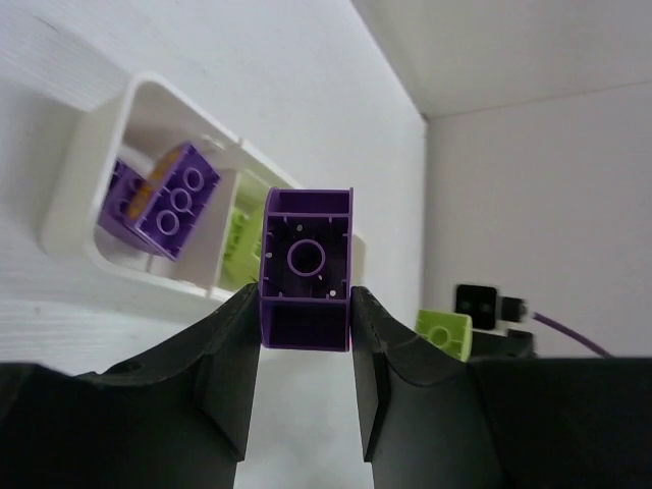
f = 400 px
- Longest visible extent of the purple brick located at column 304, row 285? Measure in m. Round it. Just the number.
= 0.06
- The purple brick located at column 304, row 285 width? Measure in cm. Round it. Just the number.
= 3
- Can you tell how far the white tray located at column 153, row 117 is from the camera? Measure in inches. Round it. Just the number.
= 8
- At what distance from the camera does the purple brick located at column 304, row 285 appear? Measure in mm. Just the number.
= 145
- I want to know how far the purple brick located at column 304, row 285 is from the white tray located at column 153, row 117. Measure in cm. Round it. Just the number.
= 14
